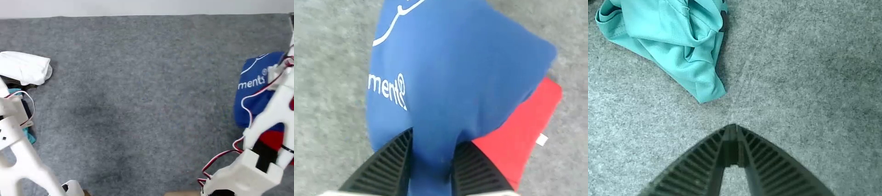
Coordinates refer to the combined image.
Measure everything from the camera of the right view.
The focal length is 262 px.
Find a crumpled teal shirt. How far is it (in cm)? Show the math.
Pixel: (665, 17)
Edges: (598, 24), (723, 24)
Size in pixels = 723 - 598 = 125 px
Actual size ≈ 12.0 cm
Depth = focal length * actual size / size in pixels = 262 * 12.0 / 125 = 25.2 cm
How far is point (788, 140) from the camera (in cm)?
26.9
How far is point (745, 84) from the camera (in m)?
0.270
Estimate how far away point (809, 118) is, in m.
0.268
